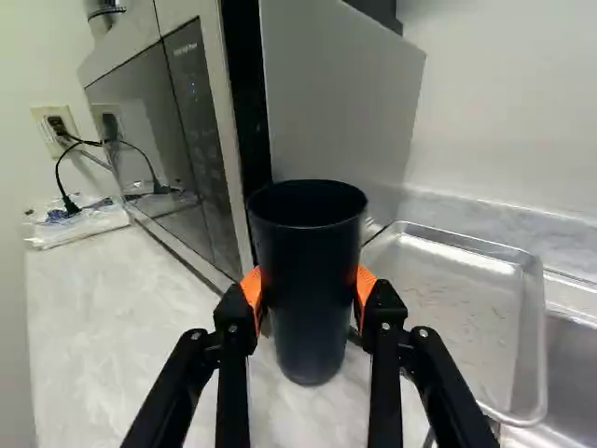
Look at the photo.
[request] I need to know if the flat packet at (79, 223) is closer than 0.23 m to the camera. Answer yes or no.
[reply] No
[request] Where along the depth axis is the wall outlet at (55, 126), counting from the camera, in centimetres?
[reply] Somewhere near 49.3 cm.
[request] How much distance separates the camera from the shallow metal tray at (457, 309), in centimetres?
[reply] Around 29.5 cm.
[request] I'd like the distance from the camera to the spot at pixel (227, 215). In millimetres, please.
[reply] 211 mm from the camera.
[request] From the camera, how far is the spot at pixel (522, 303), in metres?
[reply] About 0.292 m.
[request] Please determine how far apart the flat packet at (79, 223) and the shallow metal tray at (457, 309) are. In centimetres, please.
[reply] About 73.6 cm apart.
